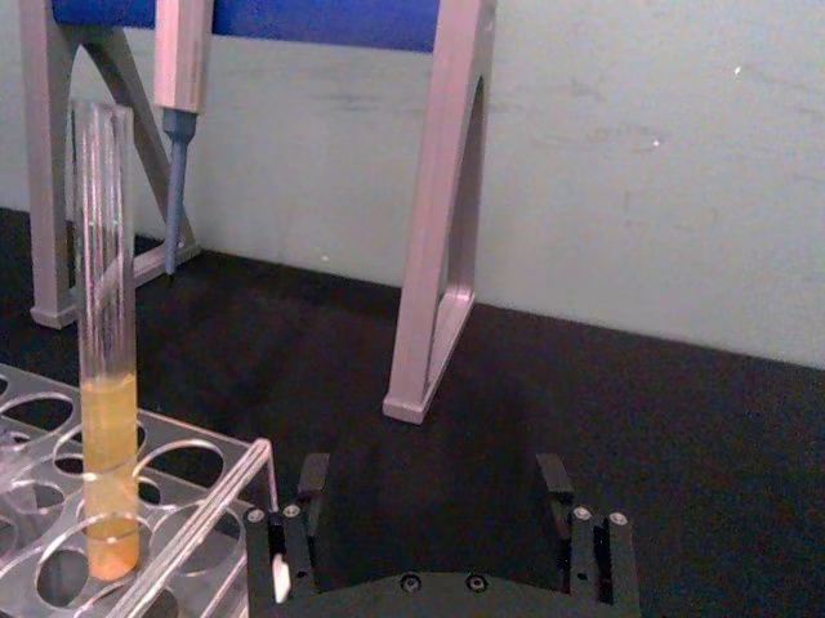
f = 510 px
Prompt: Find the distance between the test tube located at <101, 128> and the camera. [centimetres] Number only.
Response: 15.7

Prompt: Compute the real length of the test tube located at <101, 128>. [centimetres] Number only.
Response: 15.4

